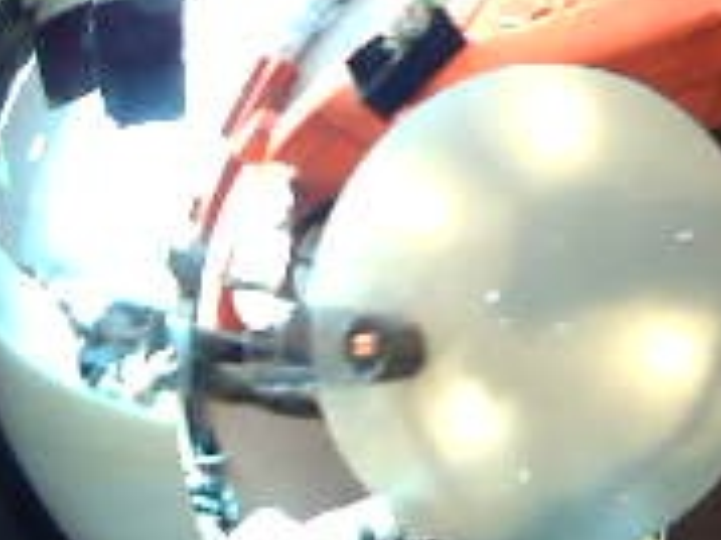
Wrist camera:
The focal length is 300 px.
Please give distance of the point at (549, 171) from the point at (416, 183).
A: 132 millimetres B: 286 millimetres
B

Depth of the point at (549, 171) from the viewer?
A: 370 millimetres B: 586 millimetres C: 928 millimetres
A

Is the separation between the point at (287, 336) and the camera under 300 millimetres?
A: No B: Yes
A

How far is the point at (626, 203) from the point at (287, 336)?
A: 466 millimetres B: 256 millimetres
A

